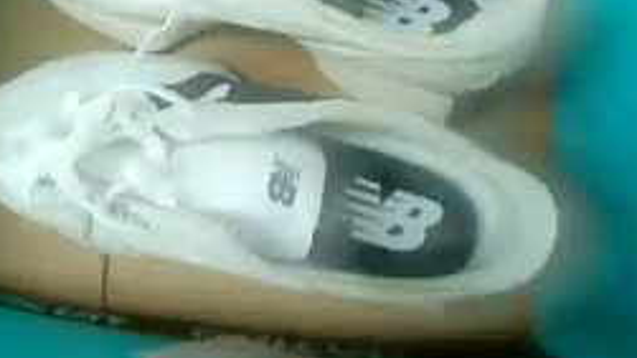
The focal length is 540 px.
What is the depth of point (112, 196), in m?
0.19
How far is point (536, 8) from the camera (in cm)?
18.8
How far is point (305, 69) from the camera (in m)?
0.29
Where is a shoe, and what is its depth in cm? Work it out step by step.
Location: (148, 156)
Edge pixels: (244, 275), (280, 93)
Size in the image = sqrt((280 - 244)^2 + (275 - 93)^2) = 186 px
True size ≈ 7.0 cm
Distance = focal length * true size / size in the image = 540 * 7.0 / 186 = 20.3 cm
